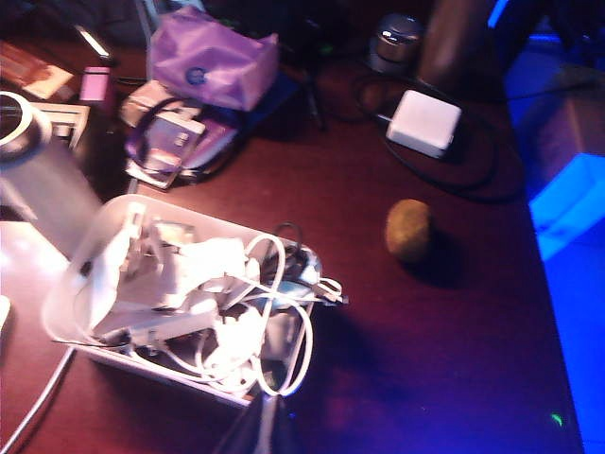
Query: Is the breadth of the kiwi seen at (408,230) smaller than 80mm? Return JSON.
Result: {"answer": true}
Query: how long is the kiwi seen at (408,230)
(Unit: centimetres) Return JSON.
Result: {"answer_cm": 7.3}
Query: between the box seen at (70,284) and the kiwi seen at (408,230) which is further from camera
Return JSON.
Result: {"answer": "kiwi"}
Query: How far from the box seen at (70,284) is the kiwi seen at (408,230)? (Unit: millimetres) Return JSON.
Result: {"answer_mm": 339}
